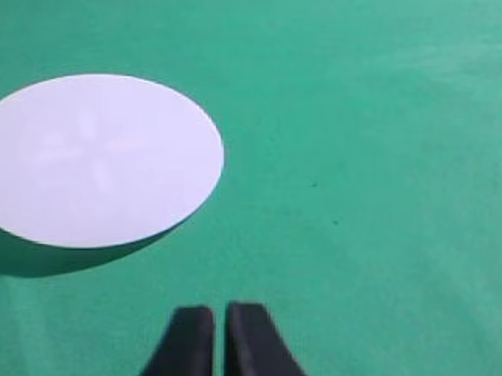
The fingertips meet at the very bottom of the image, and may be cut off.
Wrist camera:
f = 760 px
<question>Say whether the white round plate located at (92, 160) is less than 4 inches from the pincer tips. Answer yes or no.</question>
<answer>No.</answer>
